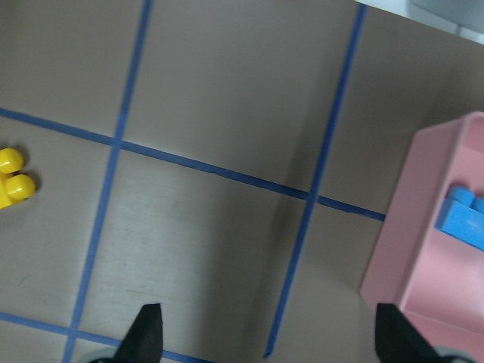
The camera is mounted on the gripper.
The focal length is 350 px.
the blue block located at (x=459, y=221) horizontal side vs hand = Right.
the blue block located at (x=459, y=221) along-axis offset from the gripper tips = 25.1 cm.
